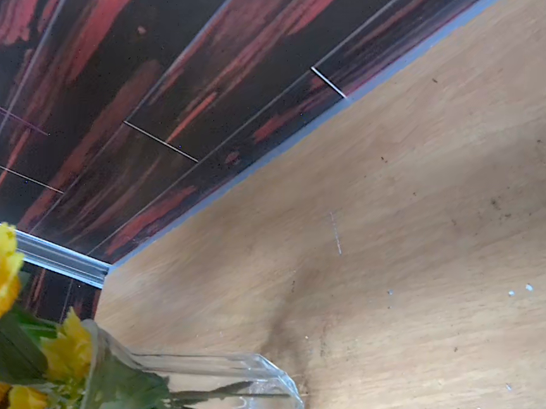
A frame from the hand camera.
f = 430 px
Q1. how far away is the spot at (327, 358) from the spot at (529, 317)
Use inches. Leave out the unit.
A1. 6.3

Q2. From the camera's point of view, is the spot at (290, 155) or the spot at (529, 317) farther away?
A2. spot at (290, 155)

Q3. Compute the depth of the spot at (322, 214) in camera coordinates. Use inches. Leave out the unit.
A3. 16.9

